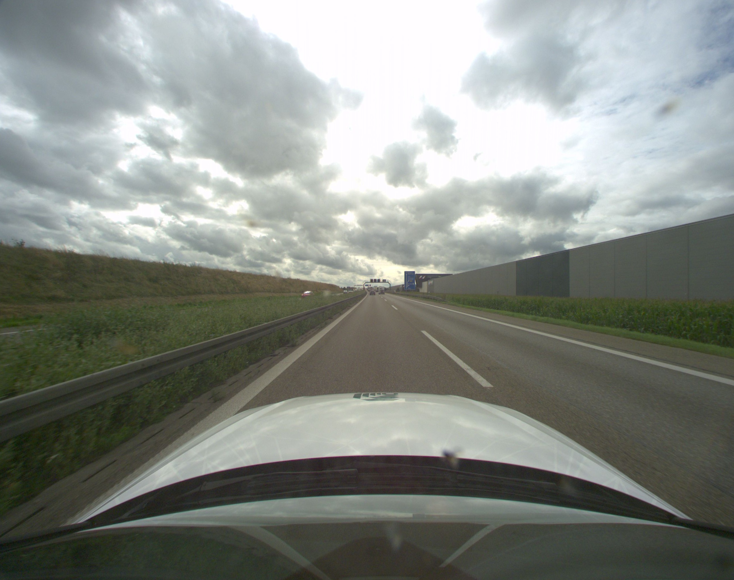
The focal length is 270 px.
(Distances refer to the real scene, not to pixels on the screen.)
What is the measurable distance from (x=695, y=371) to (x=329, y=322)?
1180cm

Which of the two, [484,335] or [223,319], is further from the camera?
[484,335]

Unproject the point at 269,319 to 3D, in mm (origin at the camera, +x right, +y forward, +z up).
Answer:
(-2898, 7723, -853)

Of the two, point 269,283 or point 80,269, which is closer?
point 80,269

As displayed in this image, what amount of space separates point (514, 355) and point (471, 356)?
0.98 metres

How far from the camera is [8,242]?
71.9 ft

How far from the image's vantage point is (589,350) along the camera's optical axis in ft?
21.8

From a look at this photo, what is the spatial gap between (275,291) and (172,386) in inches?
2467

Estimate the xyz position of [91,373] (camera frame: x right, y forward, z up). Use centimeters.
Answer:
(-288, 282, -86)

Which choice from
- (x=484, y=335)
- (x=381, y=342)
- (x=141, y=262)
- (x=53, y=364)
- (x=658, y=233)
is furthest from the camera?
(x=658, y=233)

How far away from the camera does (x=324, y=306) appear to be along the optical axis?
1474 centimetres

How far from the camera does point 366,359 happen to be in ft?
20.1

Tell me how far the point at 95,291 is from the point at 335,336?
25.9 metres

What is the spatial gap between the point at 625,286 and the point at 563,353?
76.8 metres

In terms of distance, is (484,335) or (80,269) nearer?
(484,335)

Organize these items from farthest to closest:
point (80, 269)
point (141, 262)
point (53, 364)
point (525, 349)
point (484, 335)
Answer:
point (141, 262)
point (80, 269)
point (484, 335)
point (525, 349)
point (53, 364)

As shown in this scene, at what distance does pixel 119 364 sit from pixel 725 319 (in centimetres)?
1993

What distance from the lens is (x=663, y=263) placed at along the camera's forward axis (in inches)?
2119

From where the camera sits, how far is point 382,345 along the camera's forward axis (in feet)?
24.7

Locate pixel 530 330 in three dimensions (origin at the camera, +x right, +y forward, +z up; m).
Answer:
(5.71, 9.91, -1.51)

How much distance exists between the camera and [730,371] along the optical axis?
192 inches

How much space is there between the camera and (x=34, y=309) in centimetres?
1788

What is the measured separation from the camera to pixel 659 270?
54625 millimetres
